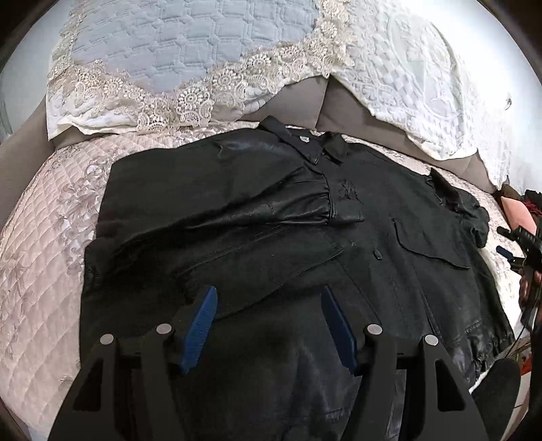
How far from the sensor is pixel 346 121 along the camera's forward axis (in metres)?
0.448

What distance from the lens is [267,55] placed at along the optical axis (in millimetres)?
294

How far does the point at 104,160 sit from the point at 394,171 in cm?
56.7

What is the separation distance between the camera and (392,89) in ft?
1.197

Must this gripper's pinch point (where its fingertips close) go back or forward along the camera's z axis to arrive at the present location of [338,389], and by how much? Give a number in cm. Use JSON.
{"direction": "back", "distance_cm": 2.9}

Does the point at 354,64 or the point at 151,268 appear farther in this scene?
the point at 354,64

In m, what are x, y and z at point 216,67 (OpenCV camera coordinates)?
(-0.095, -0.306, 0.289)

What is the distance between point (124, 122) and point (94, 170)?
133mm

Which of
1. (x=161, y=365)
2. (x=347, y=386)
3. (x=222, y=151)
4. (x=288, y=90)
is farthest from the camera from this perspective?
(x=288, y=90)

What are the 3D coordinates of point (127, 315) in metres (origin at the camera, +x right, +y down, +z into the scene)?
(-0.109, 0.065, 0.126)

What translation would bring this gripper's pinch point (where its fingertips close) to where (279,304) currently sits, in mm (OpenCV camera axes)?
(9, 22, 27)

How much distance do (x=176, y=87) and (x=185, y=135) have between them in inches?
4.03

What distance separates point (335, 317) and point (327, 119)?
1.682 feet

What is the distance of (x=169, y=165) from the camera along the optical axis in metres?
0.226

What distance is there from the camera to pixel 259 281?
174mm

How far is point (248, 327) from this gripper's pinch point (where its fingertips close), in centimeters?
3.7

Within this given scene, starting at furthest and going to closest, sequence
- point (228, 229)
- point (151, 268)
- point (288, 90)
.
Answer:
point (288, 90) → point (228, 229) → point (151, 268)

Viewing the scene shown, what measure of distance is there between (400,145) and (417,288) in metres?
0.454

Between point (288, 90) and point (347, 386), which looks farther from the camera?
point (288, 90)

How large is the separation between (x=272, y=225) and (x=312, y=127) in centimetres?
37.6

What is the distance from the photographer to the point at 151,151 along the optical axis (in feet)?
0.775

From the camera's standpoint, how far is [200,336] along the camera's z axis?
0.081 meters

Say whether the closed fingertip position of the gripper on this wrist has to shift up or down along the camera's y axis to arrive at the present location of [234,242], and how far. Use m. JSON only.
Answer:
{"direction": "up", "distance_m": 0.025}

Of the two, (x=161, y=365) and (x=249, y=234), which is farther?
(x=249, y=234)

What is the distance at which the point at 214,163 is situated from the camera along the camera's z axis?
0.262 meters

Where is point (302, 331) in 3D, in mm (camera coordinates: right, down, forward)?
(25, 72, 137)

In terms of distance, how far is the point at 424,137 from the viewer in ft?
1.389
